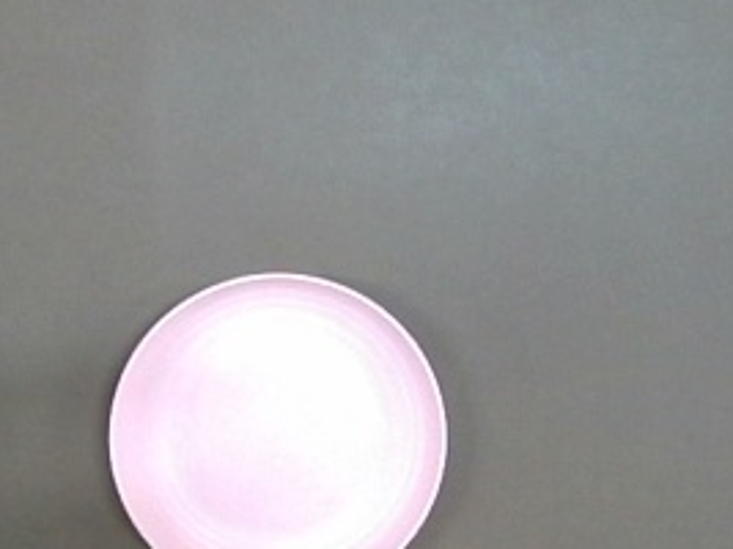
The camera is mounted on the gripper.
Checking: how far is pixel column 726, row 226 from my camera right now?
647 millimeters
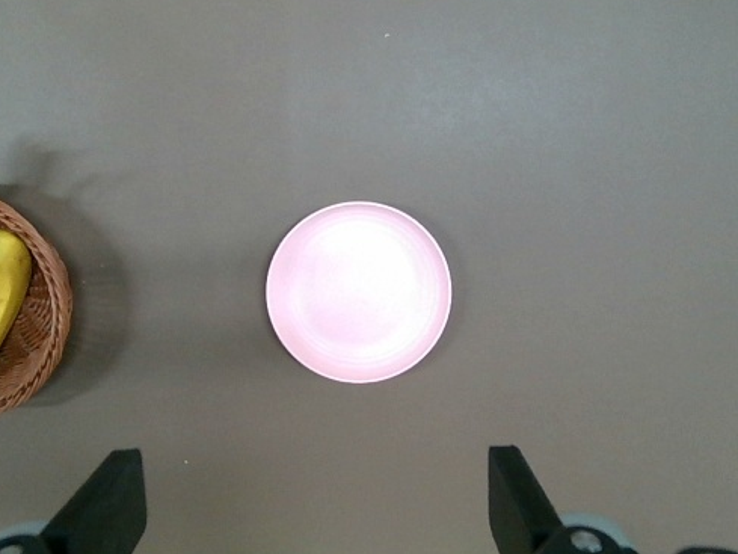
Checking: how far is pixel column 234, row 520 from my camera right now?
696 millimeters
